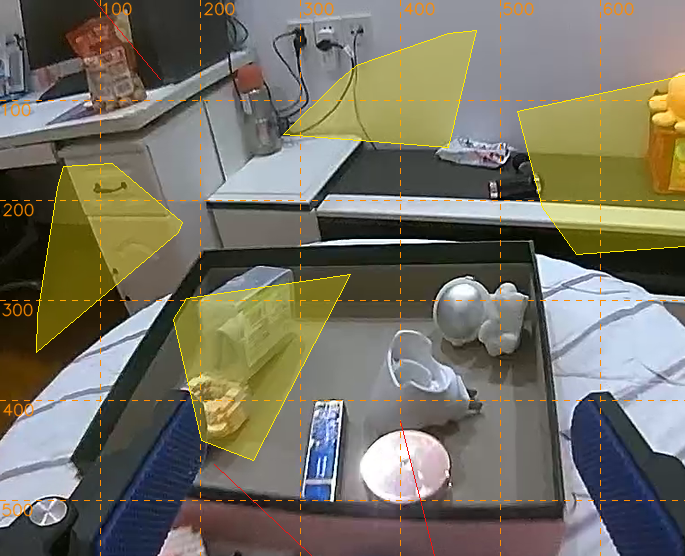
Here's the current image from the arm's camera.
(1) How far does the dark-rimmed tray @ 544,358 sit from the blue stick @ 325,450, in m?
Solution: 0.143 m
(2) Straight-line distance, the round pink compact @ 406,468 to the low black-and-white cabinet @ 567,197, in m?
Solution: 1.055 m
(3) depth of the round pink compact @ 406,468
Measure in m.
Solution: 0.264 m
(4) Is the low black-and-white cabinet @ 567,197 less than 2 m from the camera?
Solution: Yes
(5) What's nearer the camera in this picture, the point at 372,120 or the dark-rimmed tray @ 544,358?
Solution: The dark-rimmed tray @ 544,358
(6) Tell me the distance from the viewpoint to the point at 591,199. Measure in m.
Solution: 1.149 m
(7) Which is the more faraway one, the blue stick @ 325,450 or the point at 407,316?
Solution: The point at 407,316
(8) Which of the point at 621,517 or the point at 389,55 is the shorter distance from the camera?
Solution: The point at 621,517
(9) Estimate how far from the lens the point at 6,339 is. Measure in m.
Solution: 1.760 m
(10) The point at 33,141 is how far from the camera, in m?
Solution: 1.270 m
